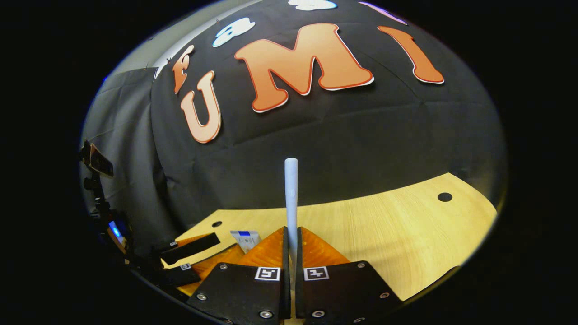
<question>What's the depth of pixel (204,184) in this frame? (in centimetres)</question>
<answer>69.3 cm</answer>
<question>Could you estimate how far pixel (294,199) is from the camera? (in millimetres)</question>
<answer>124 mm</answer>
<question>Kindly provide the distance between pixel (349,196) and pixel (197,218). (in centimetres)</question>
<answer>92.5 cm</answer>
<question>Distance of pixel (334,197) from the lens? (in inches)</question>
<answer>18.3 in</answer>
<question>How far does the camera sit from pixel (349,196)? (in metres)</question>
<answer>0.444 m</answer>
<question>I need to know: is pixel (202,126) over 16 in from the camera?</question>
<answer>Yes</answer>
